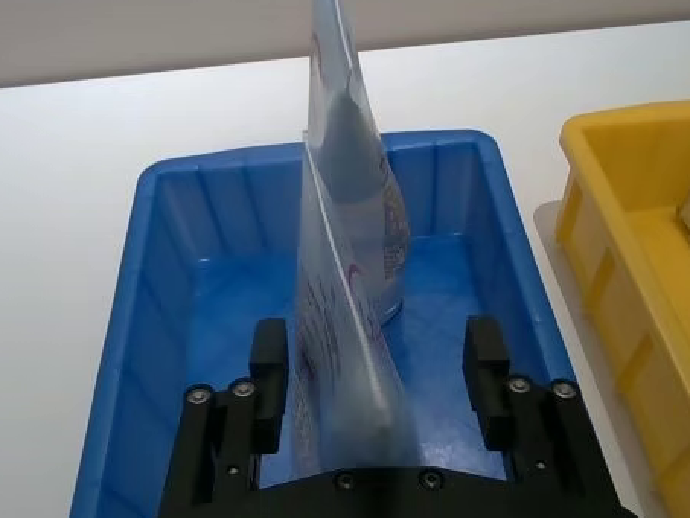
the surface at x=500, y=217 camera distance: 28 centimeters
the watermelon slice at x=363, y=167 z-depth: no watermelon slice in this image
blue tray pixel: x=159, y=288
closer: the surface at x=434, y=255 or the surface at x=538, y=79: the surface at x=434, y=255
